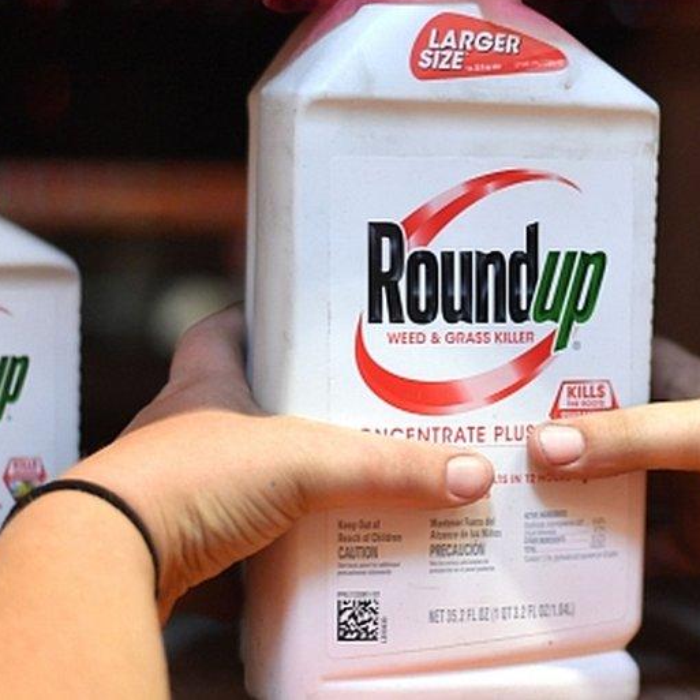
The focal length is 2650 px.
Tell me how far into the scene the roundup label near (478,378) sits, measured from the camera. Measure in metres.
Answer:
0.796 m
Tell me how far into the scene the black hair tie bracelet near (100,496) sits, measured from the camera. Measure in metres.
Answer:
0.740 m
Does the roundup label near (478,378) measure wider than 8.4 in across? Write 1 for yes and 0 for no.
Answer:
0
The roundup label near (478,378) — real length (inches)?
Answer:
5.7 in
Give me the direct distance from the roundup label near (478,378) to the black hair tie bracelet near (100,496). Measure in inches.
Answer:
4.9 in
